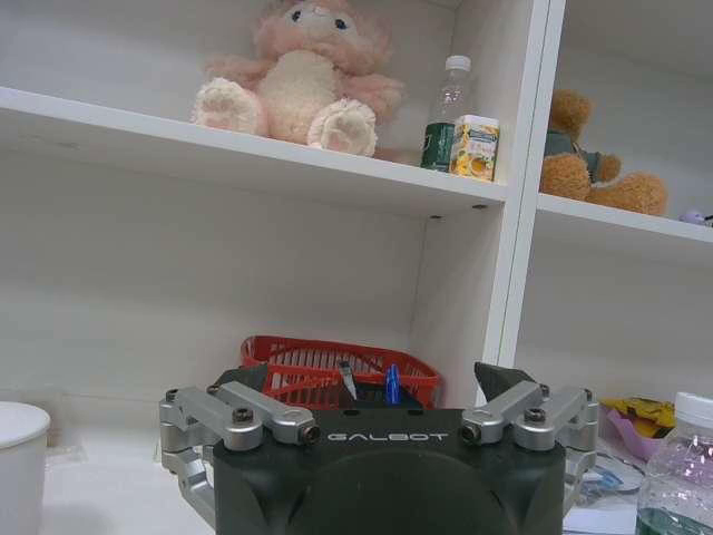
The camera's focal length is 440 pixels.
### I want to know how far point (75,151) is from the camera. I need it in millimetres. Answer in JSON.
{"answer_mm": 522}

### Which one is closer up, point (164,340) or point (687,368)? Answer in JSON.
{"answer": "point (164,340)"}

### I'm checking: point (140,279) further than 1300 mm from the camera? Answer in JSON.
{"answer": false}

